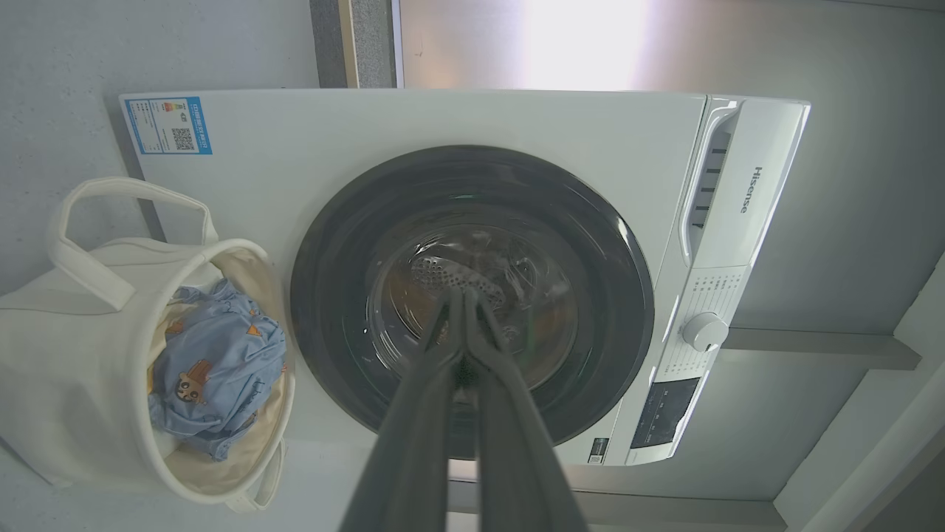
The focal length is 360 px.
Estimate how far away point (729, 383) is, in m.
1.347
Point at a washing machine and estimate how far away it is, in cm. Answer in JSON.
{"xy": [582, 202], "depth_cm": 38.1}
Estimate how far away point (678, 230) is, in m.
0.420
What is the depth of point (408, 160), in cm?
38.7
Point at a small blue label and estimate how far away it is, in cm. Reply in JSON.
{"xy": [168, 123], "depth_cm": 41.0}
